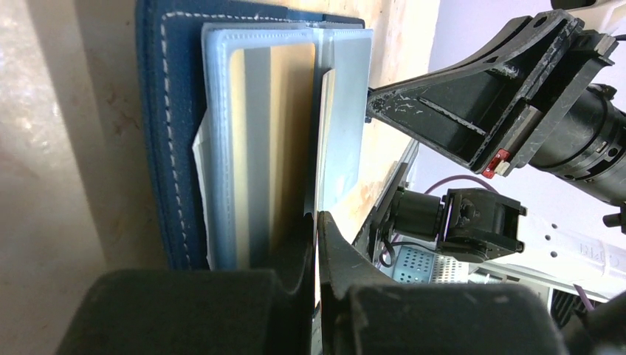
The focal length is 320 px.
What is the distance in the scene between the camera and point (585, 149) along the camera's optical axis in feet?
0.665

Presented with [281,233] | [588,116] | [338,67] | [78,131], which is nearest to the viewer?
[78,131]

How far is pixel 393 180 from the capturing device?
17.75 inches

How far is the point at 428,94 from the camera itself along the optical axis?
20.4 centimetres

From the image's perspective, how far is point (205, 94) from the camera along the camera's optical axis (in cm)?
6.5

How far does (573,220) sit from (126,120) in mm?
810

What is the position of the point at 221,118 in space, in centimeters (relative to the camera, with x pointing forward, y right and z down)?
(6.5, -2.0, -1.2)

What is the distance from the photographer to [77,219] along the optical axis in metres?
0.061

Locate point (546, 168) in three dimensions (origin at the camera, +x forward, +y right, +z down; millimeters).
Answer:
(219, 159, -6)

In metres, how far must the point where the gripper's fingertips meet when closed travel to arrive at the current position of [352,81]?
0.070

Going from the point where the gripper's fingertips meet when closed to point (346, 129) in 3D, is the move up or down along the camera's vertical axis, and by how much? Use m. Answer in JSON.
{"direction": "up", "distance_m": 0.045}

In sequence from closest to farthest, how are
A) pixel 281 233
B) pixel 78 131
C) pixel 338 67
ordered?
pixel 78 131
pixel 281 233
pixel 338 67

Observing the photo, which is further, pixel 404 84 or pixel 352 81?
pixel 404 84

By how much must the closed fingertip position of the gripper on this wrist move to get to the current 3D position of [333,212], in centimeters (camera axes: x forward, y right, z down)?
(7.6, 1.1, 0.5)

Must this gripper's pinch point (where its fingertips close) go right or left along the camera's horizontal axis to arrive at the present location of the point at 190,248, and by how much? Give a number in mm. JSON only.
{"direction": "left", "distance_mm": 28}

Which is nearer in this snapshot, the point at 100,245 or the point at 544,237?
the point at 100,245

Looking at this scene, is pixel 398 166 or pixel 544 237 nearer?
pixel 544 237

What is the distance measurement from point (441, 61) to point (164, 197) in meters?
0.642

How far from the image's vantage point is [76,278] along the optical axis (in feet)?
0.207

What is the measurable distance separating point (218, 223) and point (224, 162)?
0.015 metres

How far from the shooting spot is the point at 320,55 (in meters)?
0.120

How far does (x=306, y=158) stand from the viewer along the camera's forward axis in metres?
0.130

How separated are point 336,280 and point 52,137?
62 millimetres

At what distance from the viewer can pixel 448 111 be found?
8.09 inches

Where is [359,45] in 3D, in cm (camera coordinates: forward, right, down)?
(15.8, 2.1, -6.5)

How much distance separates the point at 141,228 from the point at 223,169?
2.6 cm
